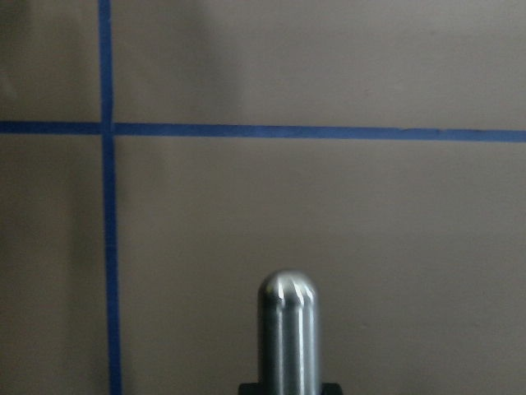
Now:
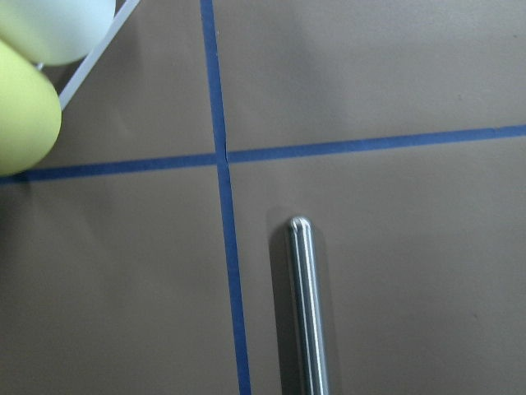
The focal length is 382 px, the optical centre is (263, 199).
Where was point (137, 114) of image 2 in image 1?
[23, 74]
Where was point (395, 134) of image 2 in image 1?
[293, 123]
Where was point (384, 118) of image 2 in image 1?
[282, 106]
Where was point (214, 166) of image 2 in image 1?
[99, 136]
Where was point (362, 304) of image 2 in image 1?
[241, 295]
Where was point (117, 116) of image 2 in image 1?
[3, 74]
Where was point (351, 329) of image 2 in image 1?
[227, 320]
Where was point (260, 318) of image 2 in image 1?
[132, 297]
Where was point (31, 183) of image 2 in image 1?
out of view
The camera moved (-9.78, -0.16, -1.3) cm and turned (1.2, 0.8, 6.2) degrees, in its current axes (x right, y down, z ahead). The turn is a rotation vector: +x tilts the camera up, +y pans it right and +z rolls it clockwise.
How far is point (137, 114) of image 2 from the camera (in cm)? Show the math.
In image 1: (23, 74)
Lens distortion: small
With the camera's turn undone = (23, 74) rotated by (-1.2, -0.8, -6.2) degrees = (5, 109)
Disparity in x = 5 − 137 = -132 px
Pixels from centre = 5 − 263 = -258 px
Depth = (focal length × move right − pixels from centre × move ahead) ÷ disparity = (382 × (-9.78) − (-258) × (-1.3)) ÷ (-132) = (-3735.96 − 335.4) ÷ (-132) = -4071.36 ÷ (-132) = 30.8 cm
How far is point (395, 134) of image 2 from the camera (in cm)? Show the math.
In image 1: (293, 123)
Lens distortion: small
With the camera's turn undone = (293, 123) rotated by (-1.2, -0.8, -6.2) degrees = (280, 129)
Disparity in x = 280 − 395 = -115 px
Pixels from centre = 280 − 263 = 17 px
Depth = (focal length × move right − pixels from centre × move ahead) ÷ disparity = (382 × (-9.78) − 17 × (-1.3)) ÷ (-115) = (-3735.96 − (-22.1)) ÷ (-115) = -3713.86 ÷ (-115) = 32.3 cm
